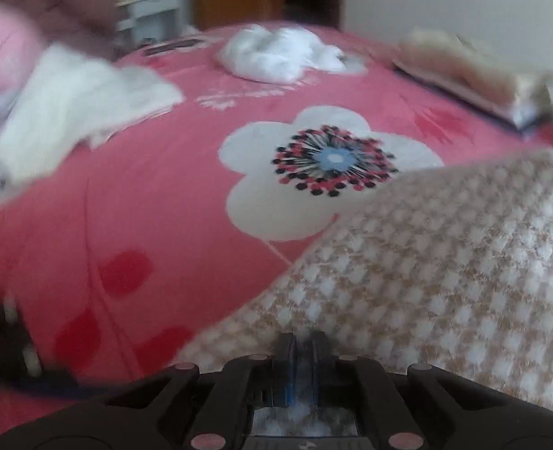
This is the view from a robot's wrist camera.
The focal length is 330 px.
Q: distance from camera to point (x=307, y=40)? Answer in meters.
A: About 0.558 meters
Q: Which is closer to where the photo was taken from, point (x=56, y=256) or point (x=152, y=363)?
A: Point (x=152, y=363)
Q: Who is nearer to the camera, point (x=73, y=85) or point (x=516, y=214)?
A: Point (x=516, y=214)
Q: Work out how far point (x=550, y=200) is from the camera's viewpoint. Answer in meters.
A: About 0.117 meters
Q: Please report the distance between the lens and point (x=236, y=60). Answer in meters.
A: About 0.521 meters
